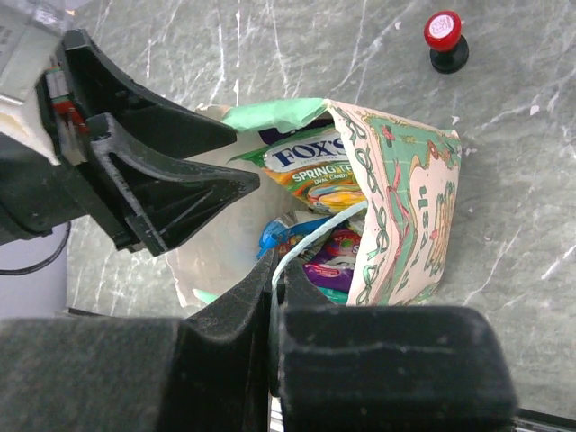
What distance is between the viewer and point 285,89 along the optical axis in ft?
1.739

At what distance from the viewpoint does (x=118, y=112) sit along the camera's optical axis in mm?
219

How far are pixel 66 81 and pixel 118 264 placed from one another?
633 mm

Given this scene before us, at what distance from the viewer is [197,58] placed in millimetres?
624

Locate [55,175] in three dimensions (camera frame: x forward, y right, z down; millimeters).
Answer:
(176, -120, -19)

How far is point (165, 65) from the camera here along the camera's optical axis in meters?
0.666

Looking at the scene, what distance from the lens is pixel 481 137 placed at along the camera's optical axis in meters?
0.398

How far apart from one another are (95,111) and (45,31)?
3.49 inches

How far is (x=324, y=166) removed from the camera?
328mm

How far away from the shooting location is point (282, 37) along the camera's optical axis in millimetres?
536

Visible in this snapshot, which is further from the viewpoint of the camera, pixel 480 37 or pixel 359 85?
pixel 359 85

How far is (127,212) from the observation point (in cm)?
19.6

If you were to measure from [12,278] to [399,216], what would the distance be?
87.0 centimetres

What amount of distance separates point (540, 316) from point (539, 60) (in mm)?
270

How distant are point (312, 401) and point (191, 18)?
731mm

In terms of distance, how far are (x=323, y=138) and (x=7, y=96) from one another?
0.212 metres

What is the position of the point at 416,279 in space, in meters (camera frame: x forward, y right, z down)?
(0.295, 0.102, 0.055)

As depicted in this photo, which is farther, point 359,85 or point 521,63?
point 359,85

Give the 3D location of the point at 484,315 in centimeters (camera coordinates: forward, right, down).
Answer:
(39.1, 21.1, 11.4)

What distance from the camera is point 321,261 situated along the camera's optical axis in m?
0.386

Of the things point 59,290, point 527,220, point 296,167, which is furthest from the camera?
point 59,290

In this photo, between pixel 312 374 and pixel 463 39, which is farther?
pixel 463 39

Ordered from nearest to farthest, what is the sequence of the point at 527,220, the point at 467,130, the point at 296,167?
1. the point at 296,167
2. the point at 527,220
3. the point at 467,130
